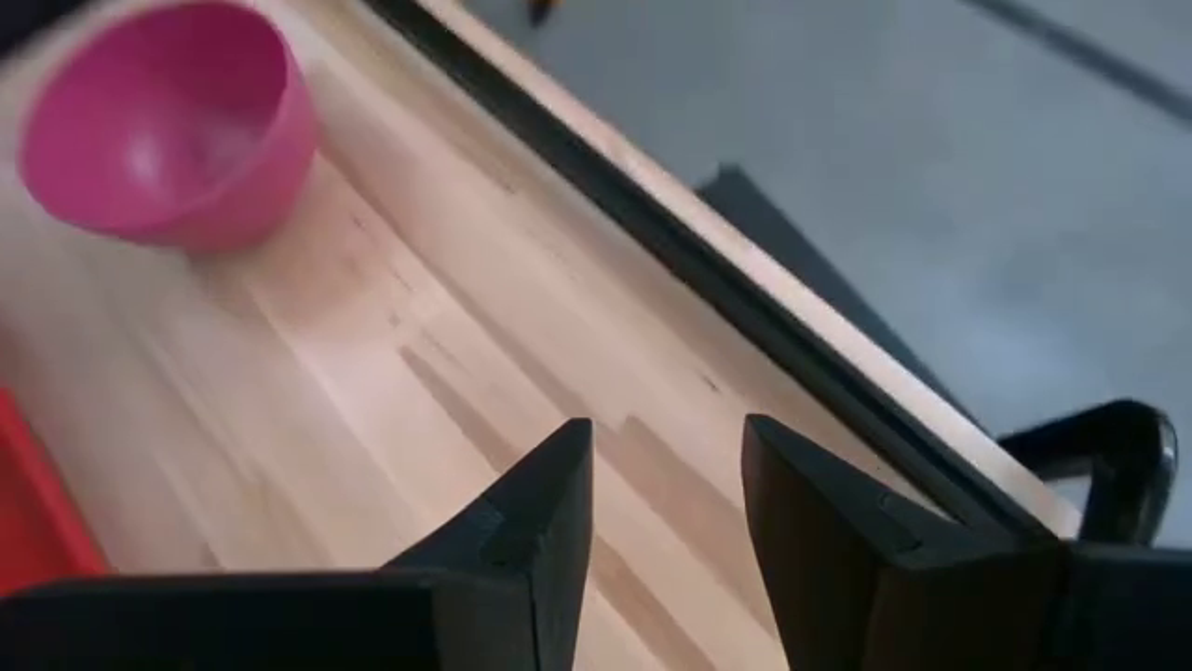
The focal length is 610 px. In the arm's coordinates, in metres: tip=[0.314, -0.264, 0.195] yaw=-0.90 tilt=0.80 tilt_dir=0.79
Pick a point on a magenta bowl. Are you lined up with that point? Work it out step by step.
Magenta bowl: pixel (168, 122)
Spot straight below the gripper: (681, 548)
Error right in the picture ≈ -0.308 m
Error up in the picture ≈ 0.254 m
Picture right, in the arm's axes = (cos(yaw), sin(yaw)) = (cos(-0.90), sin(-0.90)) = (0.622, -0.783)
Picture up, in the arm's axes = (-sin(yaw), cos(yaw)) = (0.783, 0.622)
Move = error right · picture right + error up · picture up = -0.308 · (0.622, -0.783) + 0.254 · (0.783, 0.622) = (0.007, 0.399) m
Target = tip + move = (0.314, -0.264) + (0.007, 0.399) = (0.321, 0.135) m
Length of the move = √(0.007² + 0.399²) = 0.399 m
Lined up (within 0.02 m)? 0.399 ≥ 0.02, so no
